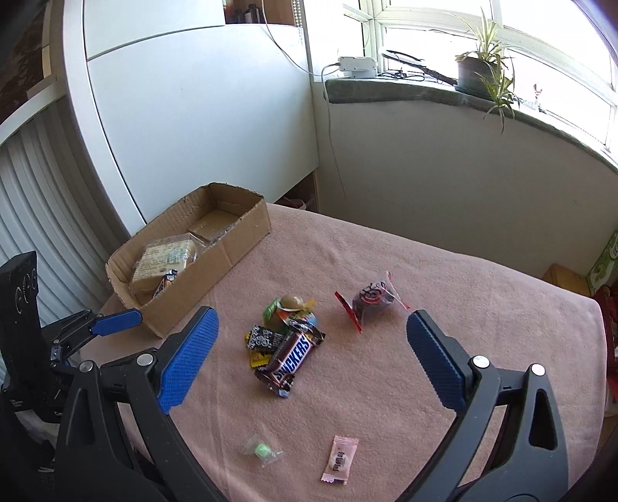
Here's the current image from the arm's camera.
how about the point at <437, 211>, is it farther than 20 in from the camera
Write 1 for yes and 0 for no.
1
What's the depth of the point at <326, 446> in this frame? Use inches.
6.2 in
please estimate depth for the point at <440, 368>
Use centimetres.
6.9 cm
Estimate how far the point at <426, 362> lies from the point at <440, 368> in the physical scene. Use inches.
0.4 in
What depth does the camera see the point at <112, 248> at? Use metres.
0.407 m
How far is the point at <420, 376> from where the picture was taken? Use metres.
0.195 m
